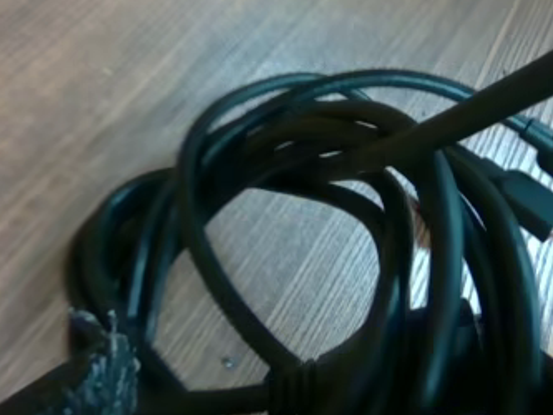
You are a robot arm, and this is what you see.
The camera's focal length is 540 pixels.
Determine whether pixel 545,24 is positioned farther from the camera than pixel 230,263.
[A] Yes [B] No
A
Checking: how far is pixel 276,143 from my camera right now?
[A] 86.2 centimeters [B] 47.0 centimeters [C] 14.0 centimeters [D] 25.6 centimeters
C
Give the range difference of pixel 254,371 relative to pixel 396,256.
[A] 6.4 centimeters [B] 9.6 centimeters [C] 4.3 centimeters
B
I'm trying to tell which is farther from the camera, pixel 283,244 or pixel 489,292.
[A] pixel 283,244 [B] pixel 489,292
A
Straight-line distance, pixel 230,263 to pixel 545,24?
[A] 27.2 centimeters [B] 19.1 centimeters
A
